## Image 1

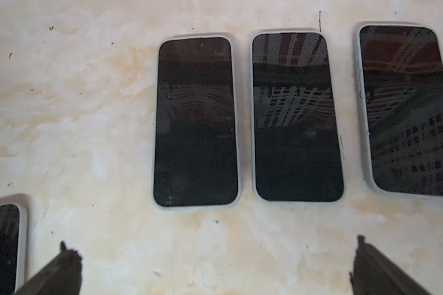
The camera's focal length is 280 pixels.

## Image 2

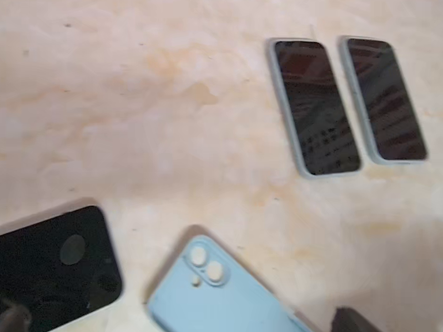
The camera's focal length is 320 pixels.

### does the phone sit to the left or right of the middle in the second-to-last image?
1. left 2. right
2

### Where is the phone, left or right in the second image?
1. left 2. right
2

